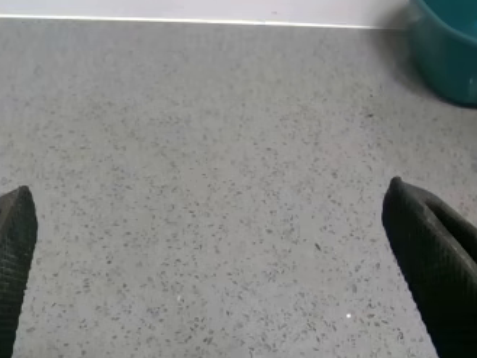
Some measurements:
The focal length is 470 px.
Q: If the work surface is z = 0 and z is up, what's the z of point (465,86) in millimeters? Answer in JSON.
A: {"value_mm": 28}
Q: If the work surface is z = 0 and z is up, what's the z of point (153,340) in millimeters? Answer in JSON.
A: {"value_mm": 0}
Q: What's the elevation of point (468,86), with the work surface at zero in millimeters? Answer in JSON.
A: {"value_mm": 29}
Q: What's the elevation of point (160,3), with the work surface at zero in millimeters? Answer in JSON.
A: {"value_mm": 22}
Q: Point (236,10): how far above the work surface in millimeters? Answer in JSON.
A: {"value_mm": 16}
